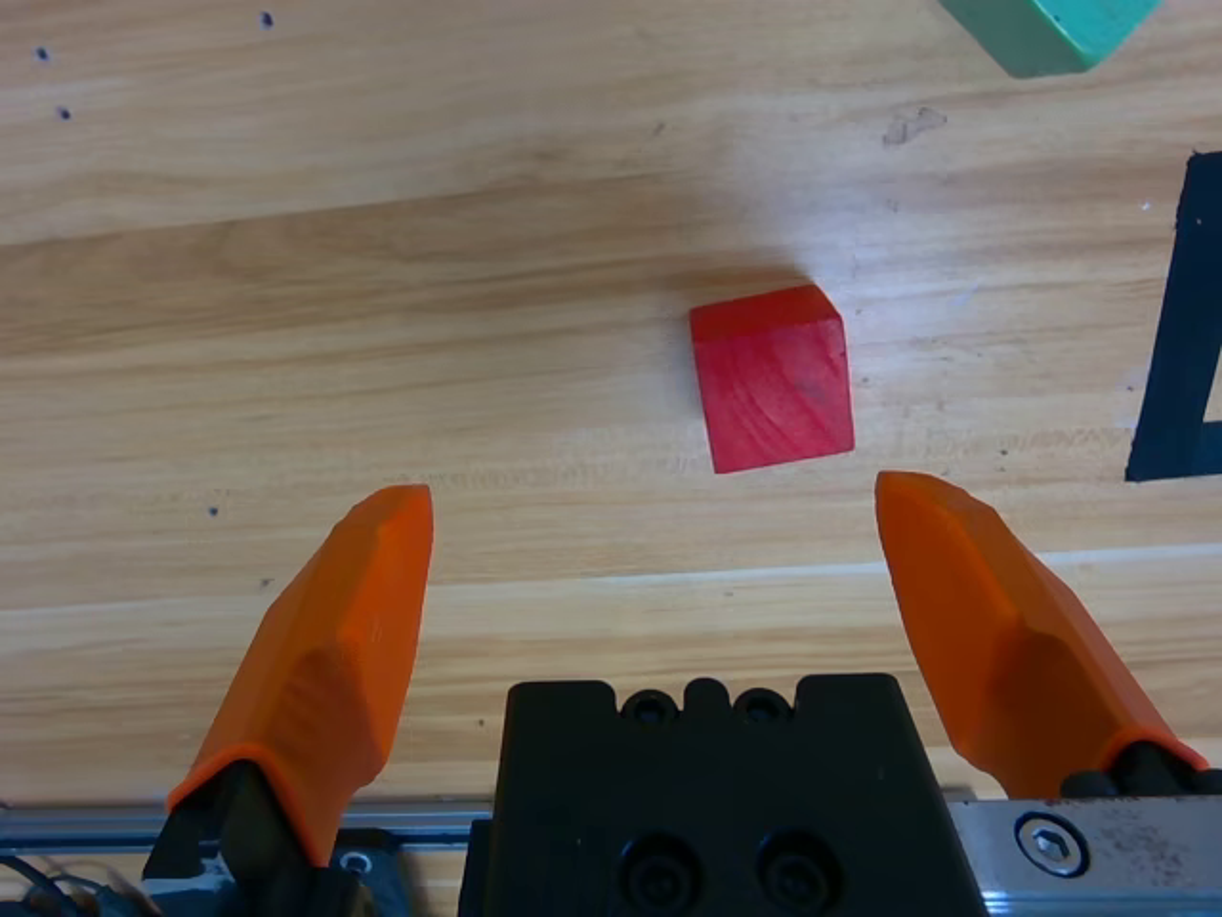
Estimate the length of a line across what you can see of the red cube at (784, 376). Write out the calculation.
Real size ≈ 3.9 cm
Opposite edges: (702, 391), (846, 365)
Apparent size = sqrt((846 - 702)^2 + (391 - 365)^2) = 146 px
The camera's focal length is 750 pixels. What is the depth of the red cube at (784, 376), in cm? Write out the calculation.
Distance from the camera = focal length * real size / apparent size = 750 * 3.9 / 146 = 20.0 cm
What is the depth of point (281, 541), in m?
0.286
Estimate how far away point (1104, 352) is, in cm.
23.4
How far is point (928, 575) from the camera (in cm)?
11.9
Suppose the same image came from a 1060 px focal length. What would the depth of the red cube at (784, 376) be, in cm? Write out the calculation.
Distance from the camera = focal length * real size / apparent size = 1060 * 3.9 / 146 = 28.3 cm
